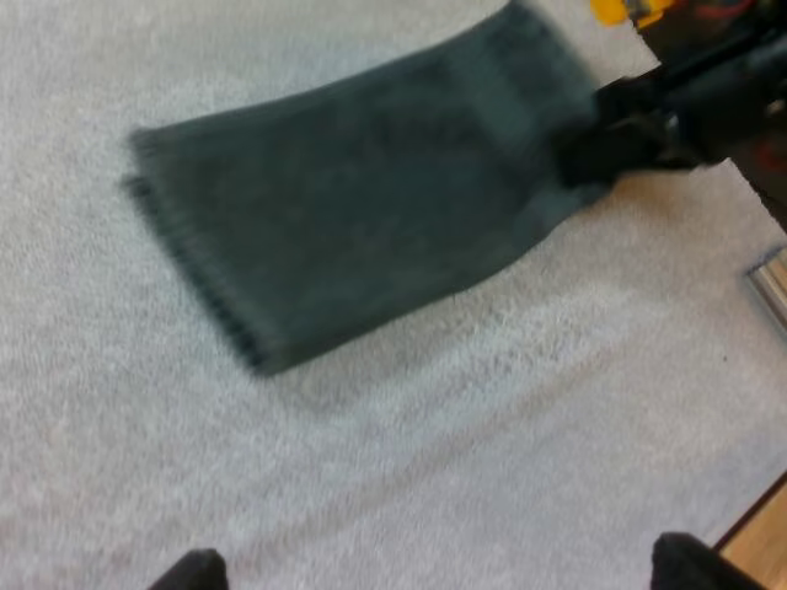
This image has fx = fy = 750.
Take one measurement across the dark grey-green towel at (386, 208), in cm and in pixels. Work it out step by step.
Physical span ≈ 14.1 cm
Endpoints: (342, 82), (420, 306)
Apparent span = sqrt((420 - 342)^2 + (306 - 82)^2) = 237 px
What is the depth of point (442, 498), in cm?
37.8
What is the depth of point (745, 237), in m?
0.574
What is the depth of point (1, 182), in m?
0.336
